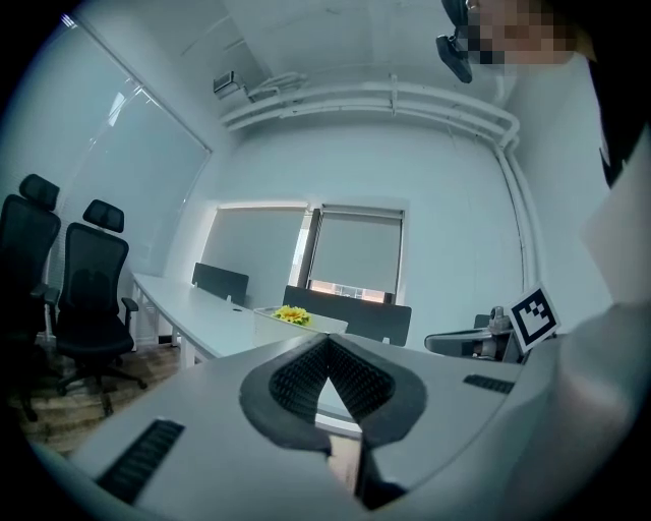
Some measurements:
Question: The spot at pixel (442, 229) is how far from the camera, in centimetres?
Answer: About 91.3 centimetres

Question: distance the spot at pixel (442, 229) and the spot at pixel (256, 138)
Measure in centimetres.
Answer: About 237.4 centimetres

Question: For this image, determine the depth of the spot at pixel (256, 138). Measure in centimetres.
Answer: About 166.4 centimetres

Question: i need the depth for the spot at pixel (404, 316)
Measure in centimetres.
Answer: About 78.0 centimetres

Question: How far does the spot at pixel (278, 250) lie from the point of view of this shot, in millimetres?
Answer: About 1299 millimetres

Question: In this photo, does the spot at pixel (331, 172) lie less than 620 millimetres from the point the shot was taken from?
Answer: No

